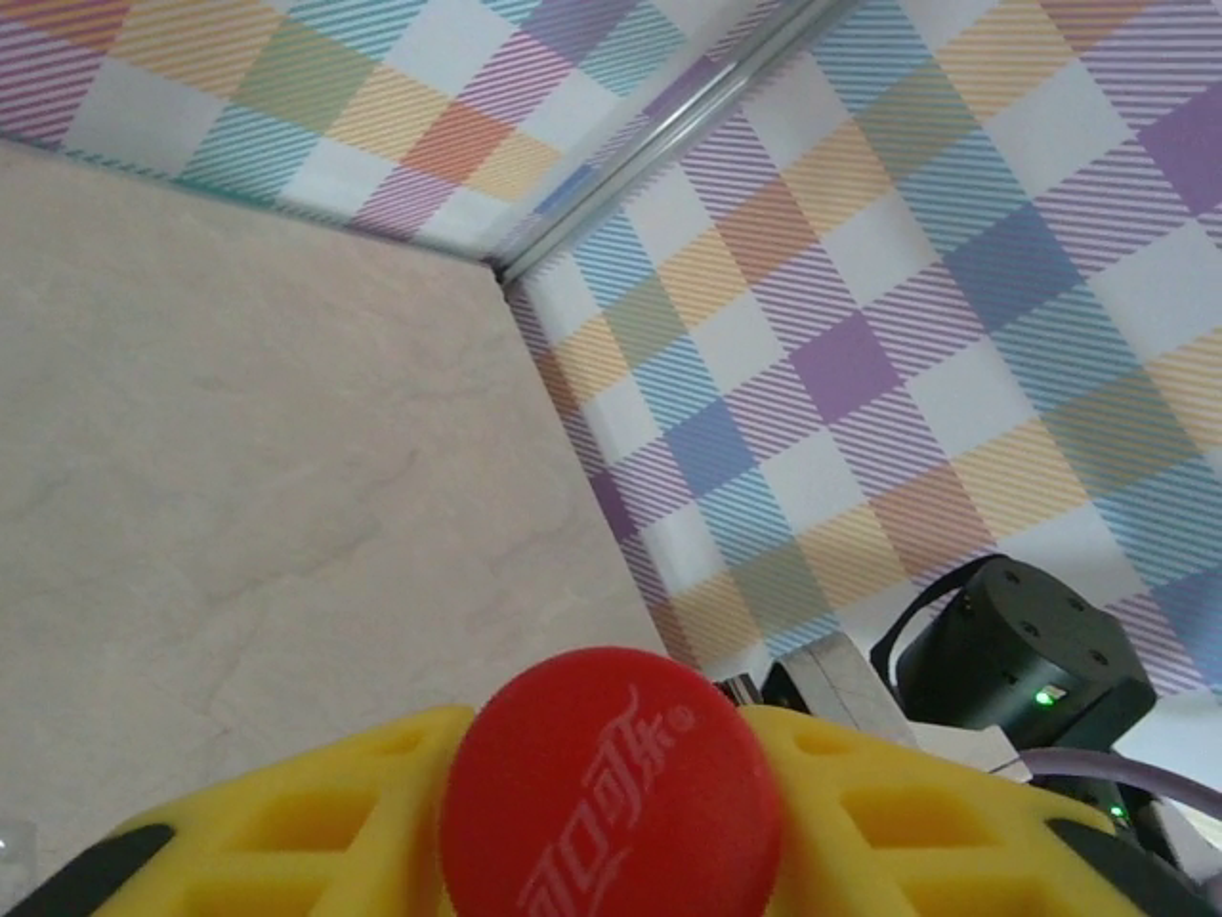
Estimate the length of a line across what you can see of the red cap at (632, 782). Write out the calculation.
Physical size: about 2.9 cm
Edges: (447, 782), (774, 782)
Apparent size = 774 - 447 = 327 px
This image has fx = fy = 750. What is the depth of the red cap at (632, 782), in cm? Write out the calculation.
Depth = focal length * physical size / apparent size = 750 * 2.9 / 327 = 6.7 cm
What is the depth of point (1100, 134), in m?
0.65
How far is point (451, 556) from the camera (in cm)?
64.1
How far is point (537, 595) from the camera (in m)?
0.70
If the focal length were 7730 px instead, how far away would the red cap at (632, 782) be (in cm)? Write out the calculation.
Depth = focal length * physical size / apparent size = 7730 * 2.9 / 327 = 68.6 cm
